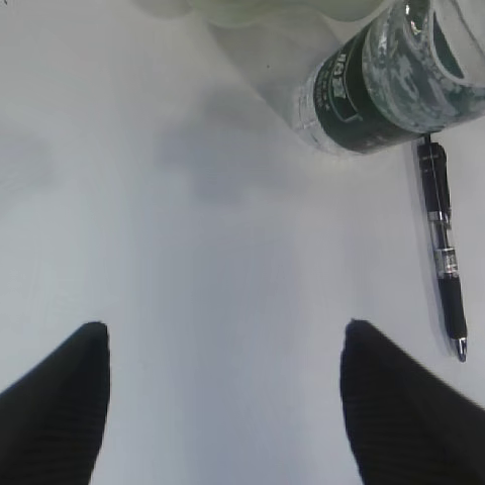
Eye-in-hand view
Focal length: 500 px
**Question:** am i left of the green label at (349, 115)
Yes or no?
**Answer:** Yes.

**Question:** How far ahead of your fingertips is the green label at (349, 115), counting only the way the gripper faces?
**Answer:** The axial distance from the jaws to the green label at (349, 115) is 14.5 cm.

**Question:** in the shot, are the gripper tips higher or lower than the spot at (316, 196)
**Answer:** In the shot, the gripper tips appear lower than the spot at (316, 196).

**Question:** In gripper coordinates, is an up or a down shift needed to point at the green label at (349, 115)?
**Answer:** In the tool frame, the vertical direction toward the green label at (349, 115) is up.

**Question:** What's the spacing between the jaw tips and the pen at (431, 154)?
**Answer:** From the end effector fingertips to the pen at (431, 154) it is 24.0 cm.

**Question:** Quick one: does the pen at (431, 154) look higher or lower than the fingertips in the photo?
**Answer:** In the photo, the pen at (431, 154) appears higher than the fingertips.

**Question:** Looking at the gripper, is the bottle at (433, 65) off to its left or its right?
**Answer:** To bring the tool in line with the bottle at (433, 65), nudge it right.

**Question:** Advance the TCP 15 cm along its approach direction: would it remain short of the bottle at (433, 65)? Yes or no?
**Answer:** No.

